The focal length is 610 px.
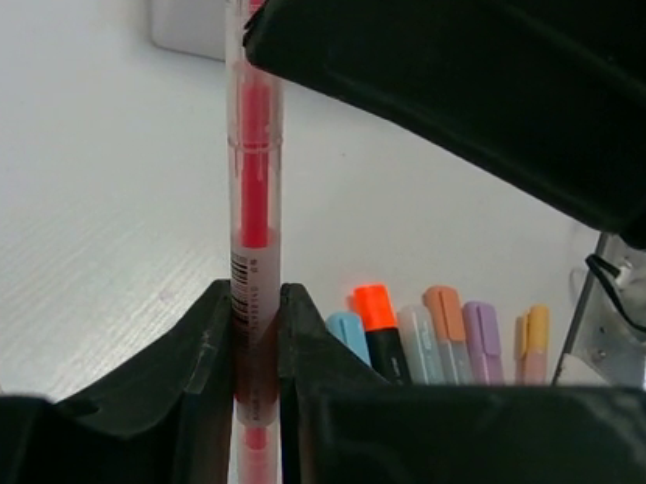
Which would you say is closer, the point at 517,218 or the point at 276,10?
the point at 276,10

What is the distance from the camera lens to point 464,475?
33mm

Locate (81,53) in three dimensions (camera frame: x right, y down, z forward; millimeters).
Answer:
(-172, -134, 418)

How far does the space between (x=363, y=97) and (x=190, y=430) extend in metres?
0.058

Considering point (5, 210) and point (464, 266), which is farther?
point (464, 266)

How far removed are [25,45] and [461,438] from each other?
1.464 feet

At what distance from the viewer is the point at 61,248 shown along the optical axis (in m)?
0.347

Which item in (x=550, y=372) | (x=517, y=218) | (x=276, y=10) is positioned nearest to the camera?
(x=276, y=10)

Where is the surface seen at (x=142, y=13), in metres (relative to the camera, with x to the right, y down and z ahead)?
(-0.142, -0.180, 0.464)

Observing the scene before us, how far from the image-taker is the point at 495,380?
0.443 m

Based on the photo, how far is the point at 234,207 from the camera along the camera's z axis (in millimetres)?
112

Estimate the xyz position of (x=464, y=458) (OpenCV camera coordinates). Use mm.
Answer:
(8, 12, 34)

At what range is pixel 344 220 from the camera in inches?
18.10

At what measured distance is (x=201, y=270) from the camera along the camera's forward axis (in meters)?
0.384

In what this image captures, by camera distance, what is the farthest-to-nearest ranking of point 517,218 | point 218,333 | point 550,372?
1. point 517,218
2. point 550,372
3. point 218,333

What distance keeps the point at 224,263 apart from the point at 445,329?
0.540 feet

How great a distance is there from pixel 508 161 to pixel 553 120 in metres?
0.010

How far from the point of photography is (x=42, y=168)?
36.4cm

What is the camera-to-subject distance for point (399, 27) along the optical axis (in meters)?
0.094

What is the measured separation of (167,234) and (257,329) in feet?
0.903

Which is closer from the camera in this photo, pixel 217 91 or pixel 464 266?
pixel 217 91

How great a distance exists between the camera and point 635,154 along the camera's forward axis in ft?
0.366

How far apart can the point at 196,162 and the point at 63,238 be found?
111mm
